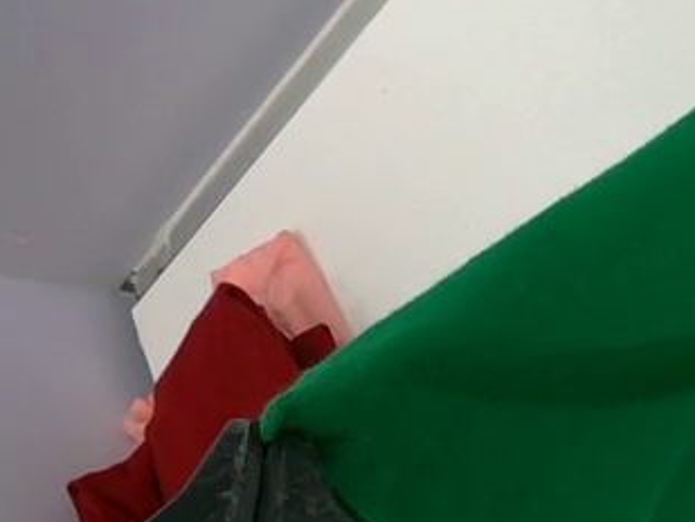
Tell me the distance between the camera and the point at <210, 262>.
A) 26.6 in
B) 70.7 in
C) 43.4 in
D) 16.4 in
-> A
How far is the point at <84, 424> from the point at <304, 156>?
A) 20.0 in
B) 10.5 in
-> B
farther from camera: the point at <106, 345> or the point at <419, 124>?
A) the point at <106, 345>
B) the point at <419, 124>
-> A
Depth estimate for the point at <84, 424>, please.
A) 12.4 in
B) 26.2 in
C) 5.8 in
D) 55.5 in
-> B
Estimate the camera's range to the point at <304, 156>.
A) 24.5 in
B) 14.5 in
-> A
What's the z-distance of the point at <131, 46> from the camera?
A) 15.1 in
B) 9.8 in
C) 23.2 in
D) 6.4 in
-> C
